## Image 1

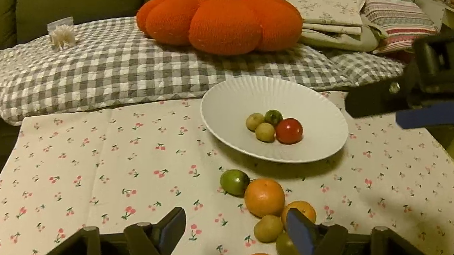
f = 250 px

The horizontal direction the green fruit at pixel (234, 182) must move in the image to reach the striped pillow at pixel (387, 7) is right.
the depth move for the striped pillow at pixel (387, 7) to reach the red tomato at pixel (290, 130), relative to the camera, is closer
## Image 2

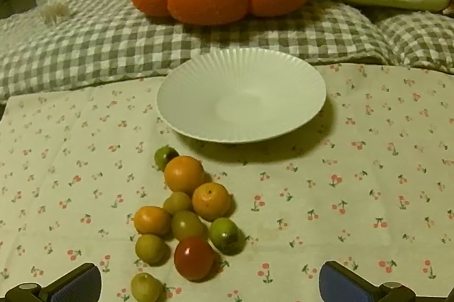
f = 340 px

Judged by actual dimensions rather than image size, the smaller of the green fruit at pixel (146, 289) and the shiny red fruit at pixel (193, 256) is the green fruit.
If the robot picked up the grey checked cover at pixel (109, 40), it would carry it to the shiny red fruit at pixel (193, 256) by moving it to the right in the frame.
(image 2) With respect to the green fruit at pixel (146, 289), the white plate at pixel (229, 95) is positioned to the right in the frame.
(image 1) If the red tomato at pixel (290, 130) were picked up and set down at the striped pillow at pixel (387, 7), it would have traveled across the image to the right.
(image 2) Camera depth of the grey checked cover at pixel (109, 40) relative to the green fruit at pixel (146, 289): farther.
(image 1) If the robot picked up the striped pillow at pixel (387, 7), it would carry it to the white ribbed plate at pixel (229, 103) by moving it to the left in the frame.
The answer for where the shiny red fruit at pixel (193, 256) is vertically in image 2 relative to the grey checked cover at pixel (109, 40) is down.
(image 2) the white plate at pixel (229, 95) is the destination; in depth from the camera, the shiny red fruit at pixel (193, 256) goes farther
